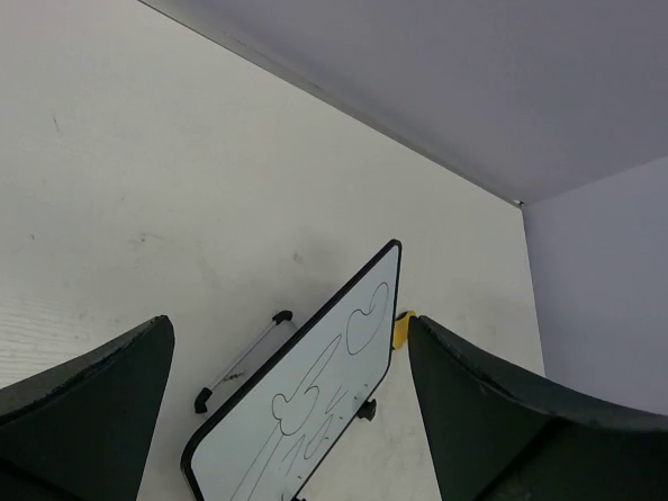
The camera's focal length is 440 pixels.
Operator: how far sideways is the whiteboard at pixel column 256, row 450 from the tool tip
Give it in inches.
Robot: Left 1.3 inches.
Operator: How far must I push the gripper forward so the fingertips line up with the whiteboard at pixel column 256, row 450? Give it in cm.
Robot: About 3.1 centimetres.
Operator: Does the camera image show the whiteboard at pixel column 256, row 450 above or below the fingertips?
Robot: Below.
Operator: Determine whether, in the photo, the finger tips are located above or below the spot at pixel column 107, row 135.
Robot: Below.
